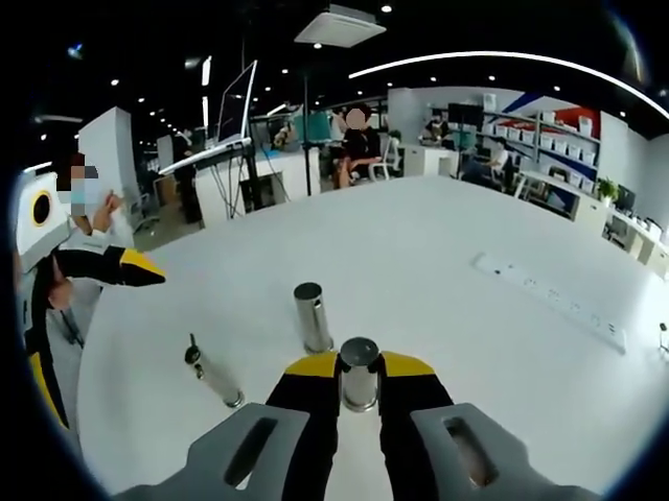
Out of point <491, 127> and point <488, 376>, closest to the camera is point <488, 376>.
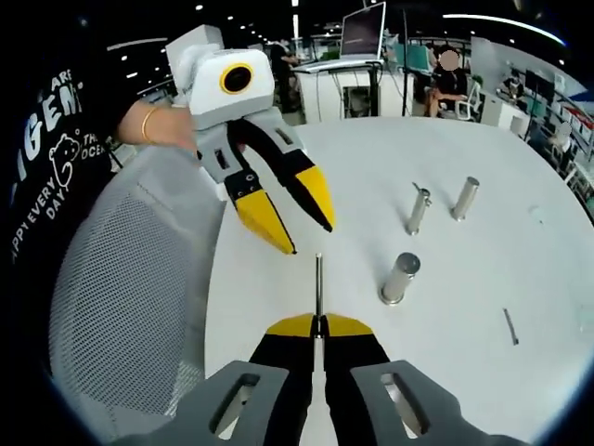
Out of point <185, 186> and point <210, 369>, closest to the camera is point <210, 369>.
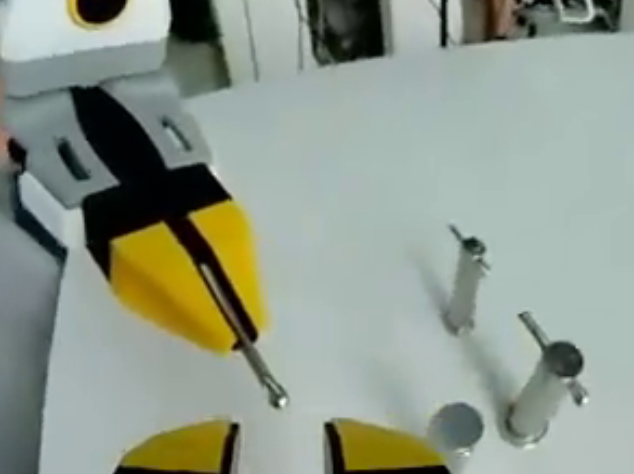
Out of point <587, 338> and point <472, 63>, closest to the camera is point <587, 338>.
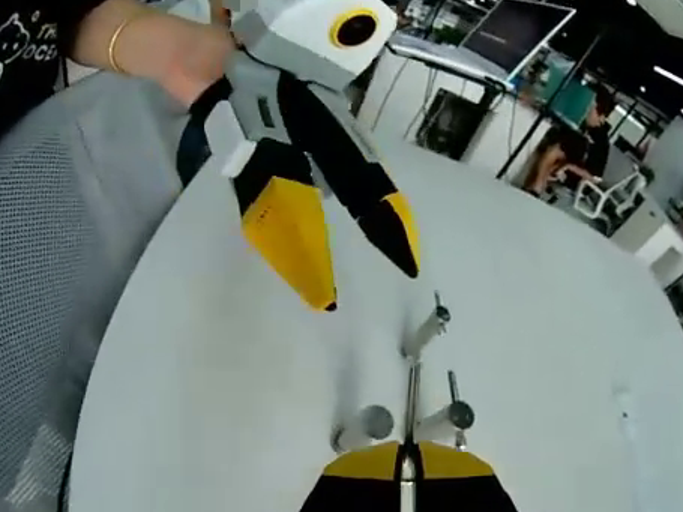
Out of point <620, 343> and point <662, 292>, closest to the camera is point <620, 343>.
